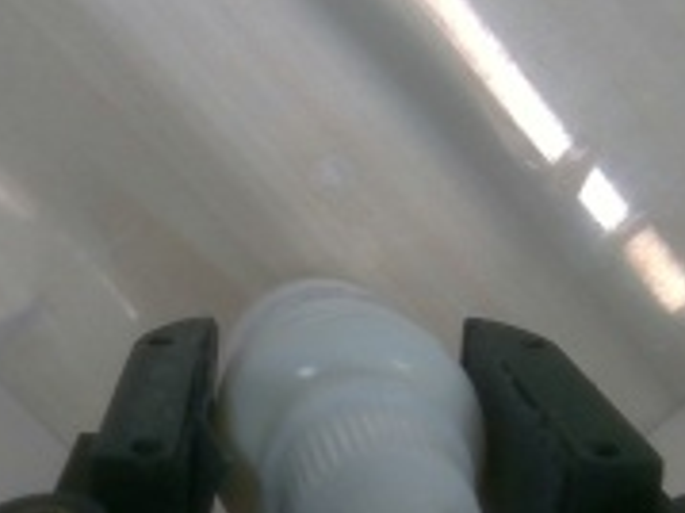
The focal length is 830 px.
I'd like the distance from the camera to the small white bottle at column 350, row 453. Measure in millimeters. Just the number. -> 74
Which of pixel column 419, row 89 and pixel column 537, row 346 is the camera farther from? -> pixel column 419, row 89
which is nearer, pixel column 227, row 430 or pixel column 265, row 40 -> pixel column 227, row 430
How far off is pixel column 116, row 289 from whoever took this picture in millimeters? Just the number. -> 144
